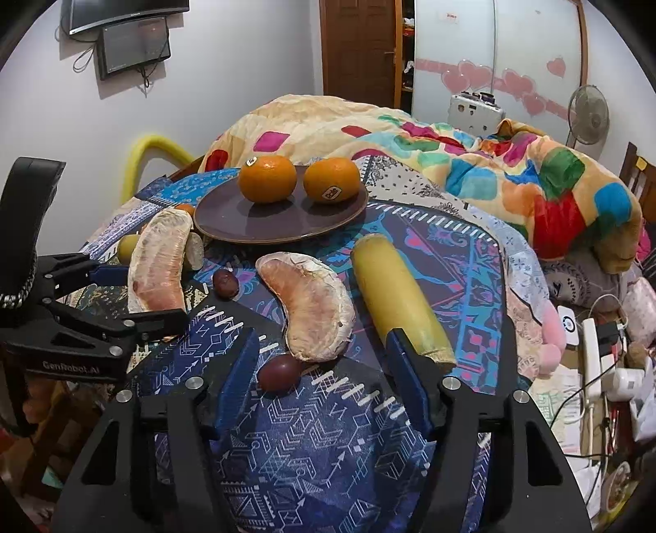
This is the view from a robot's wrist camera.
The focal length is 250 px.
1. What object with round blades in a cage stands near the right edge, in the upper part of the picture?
It is an electric fan.
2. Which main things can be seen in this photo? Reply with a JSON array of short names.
["plate", "whole oranges", "peeled citrus pieces", "dark red oval fruits", "yellow cylindrical object", "patterned cloth", "colourful blanket", "fan", "door", "gripper"]
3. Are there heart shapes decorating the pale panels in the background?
Yes, pink hearts decorate the pale panels.
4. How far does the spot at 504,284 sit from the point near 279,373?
around 204 millimeters
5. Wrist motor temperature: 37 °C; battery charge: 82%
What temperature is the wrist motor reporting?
The wrist motor is reporting 37 °C.
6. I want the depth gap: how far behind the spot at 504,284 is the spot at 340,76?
around 1903 millimeters
